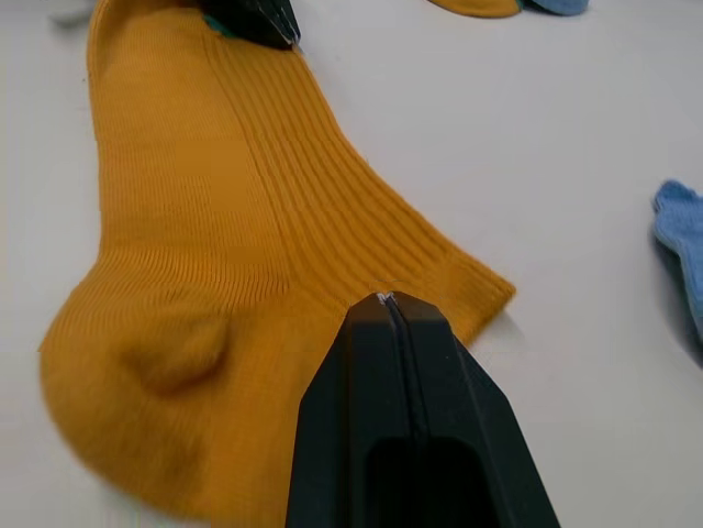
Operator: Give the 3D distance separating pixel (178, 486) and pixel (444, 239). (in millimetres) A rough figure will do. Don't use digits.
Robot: eighty-six millimetres
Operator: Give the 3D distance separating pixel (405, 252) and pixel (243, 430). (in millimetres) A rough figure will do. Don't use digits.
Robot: sixty-three millimetres
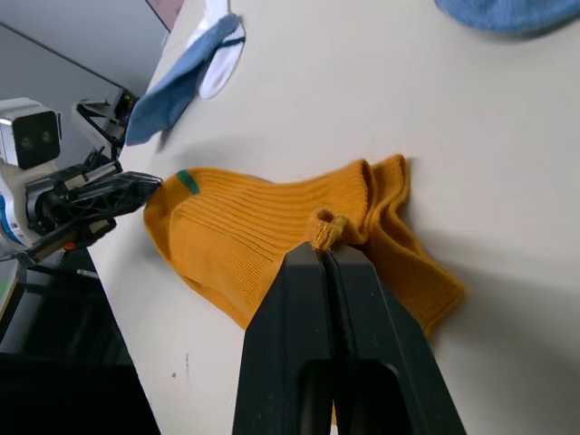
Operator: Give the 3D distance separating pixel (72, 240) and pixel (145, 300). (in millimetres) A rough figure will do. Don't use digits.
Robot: seventy-six millimetres
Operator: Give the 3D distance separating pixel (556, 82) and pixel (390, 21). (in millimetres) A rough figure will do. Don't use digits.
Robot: ninety-eight millimetres
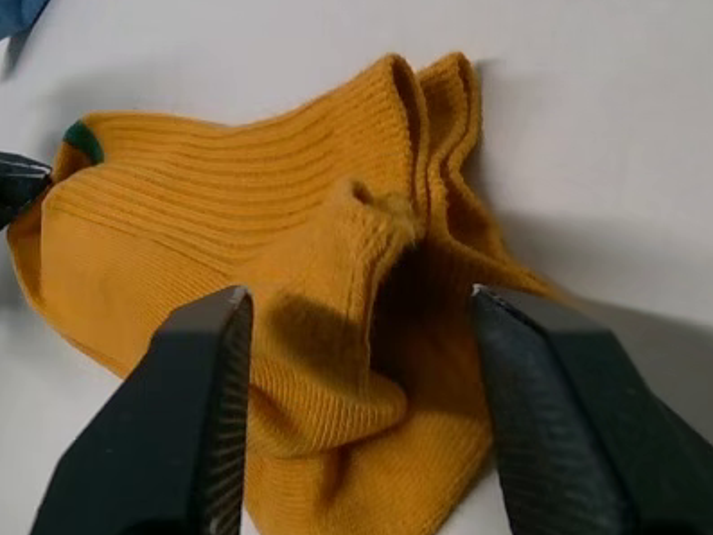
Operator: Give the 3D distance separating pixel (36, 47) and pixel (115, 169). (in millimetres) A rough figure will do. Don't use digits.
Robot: two hundred twenty-three millimetres
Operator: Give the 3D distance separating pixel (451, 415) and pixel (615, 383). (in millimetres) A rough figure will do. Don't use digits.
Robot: forty-nine millimetres
